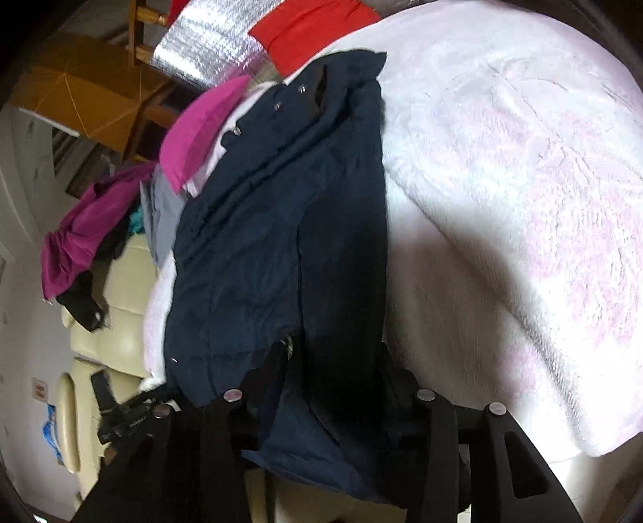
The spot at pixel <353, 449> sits 4 in from the camera.
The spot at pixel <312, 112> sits 7 in from the camera.
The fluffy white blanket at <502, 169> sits 4 in from the camera.
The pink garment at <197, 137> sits 21 in from the camera.
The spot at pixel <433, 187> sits 5 in from the camera.
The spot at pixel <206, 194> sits 12 in from the camera.
